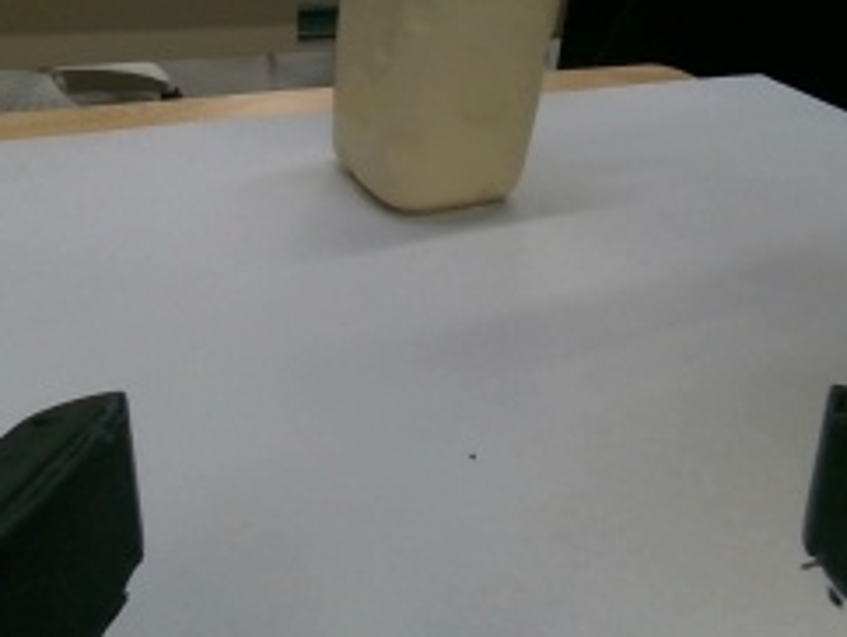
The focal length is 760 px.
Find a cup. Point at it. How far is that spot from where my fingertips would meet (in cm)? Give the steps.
Where the fingertips would meet: pixel (453, 428), depth: about 11.4 cm
Cup: pixel (446, 19), depth: about 30.9 cm
Ahead = object depth - fingertip depth = 30.9 - 11.4 = 19.5 cm
Right of the fingertips: about 1.4 cm
Down from the fingertips: about -15.4 cm
Total distance = sqrt(ahead^2 + right^2 + down^2) = sqrt(19.5^2 + 1.4^2 + (-15.4)^2) = 24.9 cm
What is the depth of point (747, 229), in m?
0.399
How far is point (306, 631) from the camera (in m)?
0.192
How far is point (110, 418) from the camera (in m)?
0.084
